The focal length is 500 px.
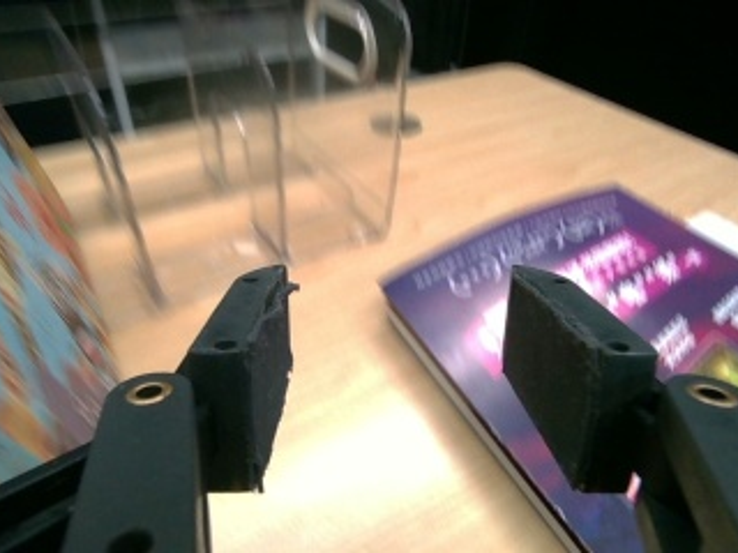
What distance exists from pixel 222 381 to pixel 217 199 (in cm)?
32.4

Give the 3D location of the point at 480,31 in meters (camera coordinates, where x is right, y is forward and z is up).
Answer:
(0.317, 1.431, 0.698)

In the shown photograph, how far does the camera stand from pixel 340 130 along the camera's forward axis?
35.6 centimetres

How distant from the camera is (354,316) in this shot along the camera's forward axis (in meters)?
0.29

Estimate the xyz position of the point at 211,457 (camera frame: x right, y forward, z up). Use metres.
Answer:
(-0.023, 0.072, -0.027)

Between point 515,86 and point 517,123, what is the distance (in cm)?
11.2

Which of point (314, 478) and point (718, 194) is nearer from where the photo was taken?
point (314, 478)

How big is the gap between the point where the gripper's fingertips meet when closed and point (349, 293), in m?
0.19

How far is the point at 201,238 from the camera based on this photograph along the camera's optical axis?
335mm

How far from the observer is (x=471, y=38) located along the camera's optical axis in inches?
56.84

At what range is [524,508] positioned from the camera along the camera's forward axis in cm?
21.2

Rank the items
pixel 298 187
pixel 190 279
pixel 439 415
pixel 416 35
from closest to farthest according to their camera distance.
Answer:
pixel 439 415 < pixel 190 279 < pixel 298 187 < pixel 416 35

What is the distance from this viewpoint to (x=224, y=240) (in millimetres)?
335

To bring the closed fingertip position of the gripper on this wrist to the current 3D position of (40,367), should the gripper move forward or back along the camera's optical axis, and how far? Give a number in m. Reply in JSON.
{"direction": "forward", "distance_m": 0.038}

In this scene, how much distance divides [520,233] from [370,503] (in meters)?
0.17

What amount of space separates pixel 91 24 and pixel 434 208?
1612 mm

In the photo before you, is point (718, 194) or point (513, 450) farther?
point (718, 194)

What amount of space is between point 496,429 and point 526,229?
4.96 inches

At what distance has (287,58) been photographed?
14.90 inches

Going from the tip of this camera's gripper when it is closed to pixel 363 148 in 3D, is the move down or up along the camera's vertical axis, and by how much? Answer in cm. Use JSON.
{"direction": "up", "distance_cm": 9.5}

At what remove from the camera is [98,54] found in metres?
1.56

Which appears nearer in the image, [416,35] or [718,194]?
[718,194]

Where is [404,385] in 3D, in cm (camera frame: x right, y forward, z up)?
(1.8, 25.6, -5.6)

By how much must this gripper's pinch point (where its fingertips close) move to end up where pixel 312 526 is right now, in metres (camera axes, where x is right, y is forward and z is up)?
(-0.028, 0.086, -0.093)

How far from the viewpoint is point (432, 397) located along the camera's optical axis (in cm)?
25.2

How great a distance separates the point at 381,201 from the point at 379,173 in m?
0.02

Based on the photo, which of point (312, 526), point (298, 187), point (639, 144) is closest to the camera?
point (312, 526)
